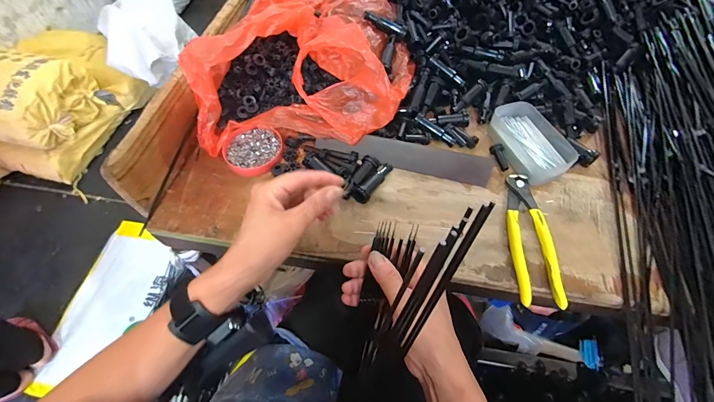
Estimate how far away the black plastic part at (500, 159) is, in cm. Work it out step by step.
Edges: (493, 144), (508, 169)
Real size parallel to the image plane ~ 4.0 cm
Size in the image = sqrt((508 - 493)**2 + (169 - 144)**2) = 29 px
Focal length ~ 330 px
Depth = focal length * real size / size in the image = 330 * 4.0 / 29 = 45.5 cm
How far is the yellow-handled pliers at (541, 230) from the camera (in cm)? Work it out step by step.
Edges: (526, 176), (559, 308)
Real size parallel to the image plane ~ 16.2 cm
Size in the image = sqrt((559 - 526)**2 + (308 - 176)**2) = 136 px
Depth = focal length * real size / size in the image = 330 * 16.2 / 136 = 39.3 cm
